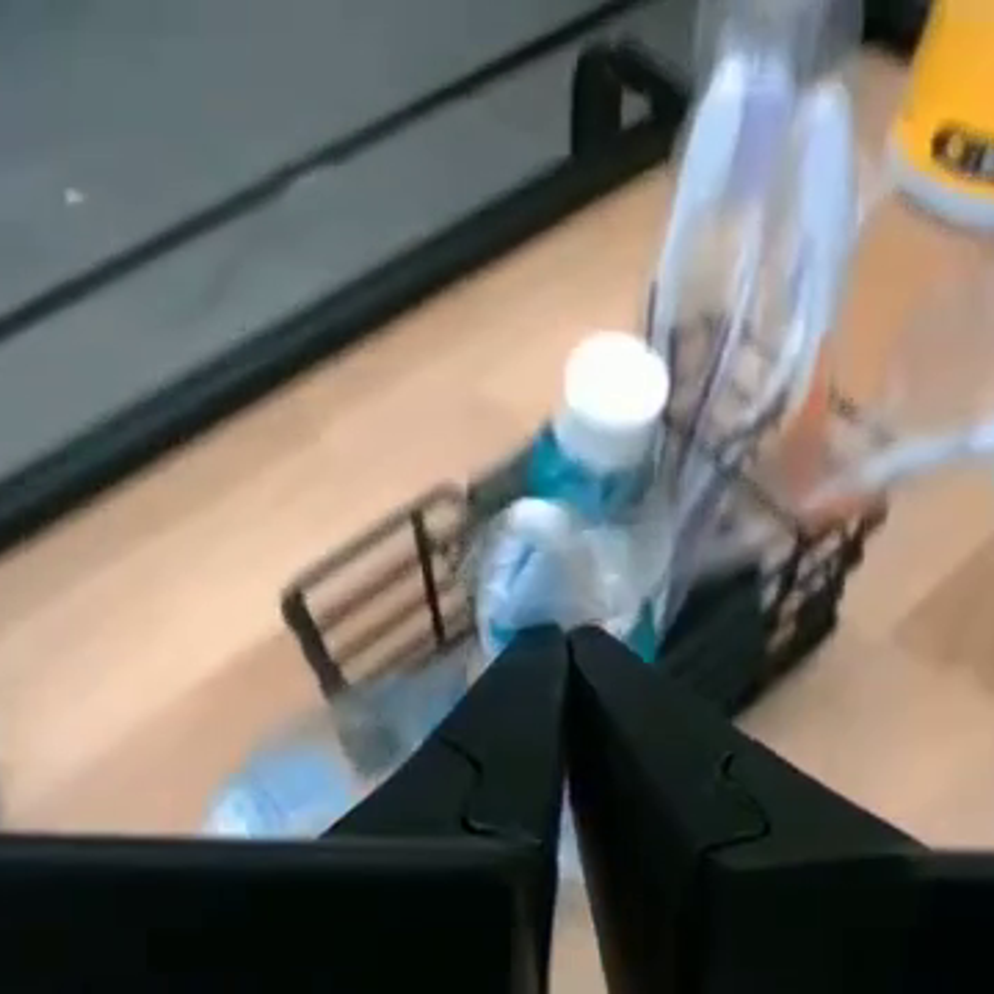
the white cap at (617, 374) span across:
22mm
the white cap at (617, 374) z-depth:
197mm
